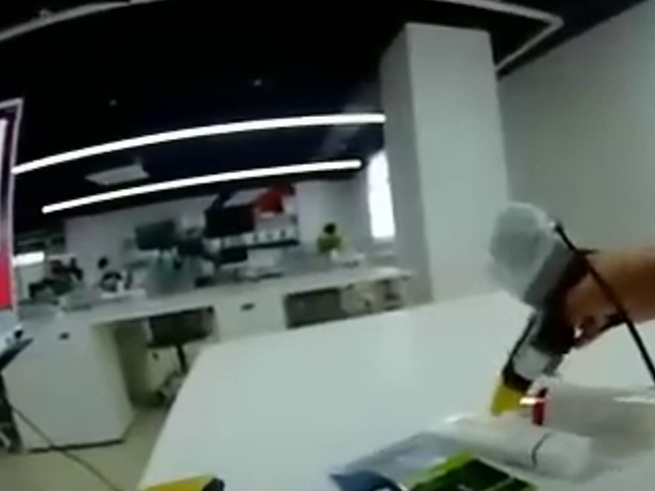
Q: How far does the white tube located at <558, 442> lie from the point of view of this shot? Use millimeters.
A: 303
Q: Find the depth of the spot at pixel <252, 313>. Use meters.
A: 2.528
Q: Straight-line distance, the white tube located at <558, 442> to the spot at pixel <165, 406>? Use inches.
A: 124.9
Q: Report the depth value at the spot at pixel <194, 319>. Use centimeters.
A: 319.0
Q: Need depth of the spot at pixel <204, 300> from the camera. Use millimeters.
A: 2604
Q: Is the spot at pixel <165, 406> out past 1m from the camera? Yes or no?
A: yes
